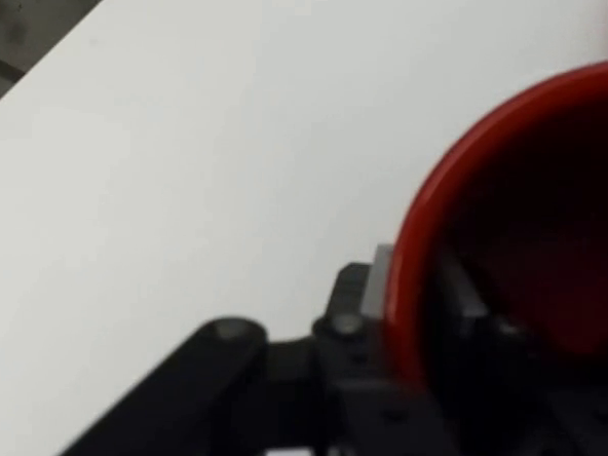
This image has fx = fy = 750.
pixel (205, 290) or pixel (600, 400) farther away: pixel (205, 290)
pixel (77, 165) distance from lens: 32.0 centimeters
pixel (428, 121) depth (from camera): 29.1 centimeters
camera depth of pixel (473, 6): 29.2 centimeters
farthest of pixel (380, 291) and pixel (251, 86): pixel (251, 86)
